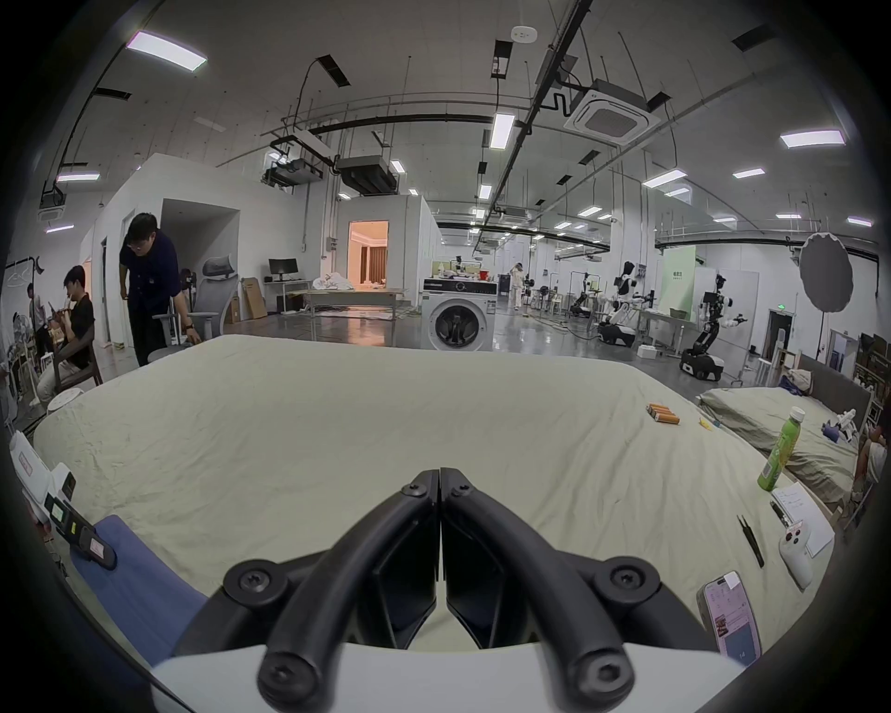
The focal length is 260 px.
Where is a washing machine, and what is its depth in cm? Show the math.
Position in the image: (456, 308)
Endpoints: (421, 313), (494, 317)
Apparent size = √((494 − 421)² + (317 − 313)²) = 73 px
Actual size ≈ 57.0 cm
Distance = focal length × actual size / apparent size = 260 × 57.0 / 73 = 203.0 cm
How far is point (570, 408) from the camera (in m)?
0.590
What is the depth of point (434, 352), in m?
0.999
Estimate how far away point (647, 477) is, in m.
0.335
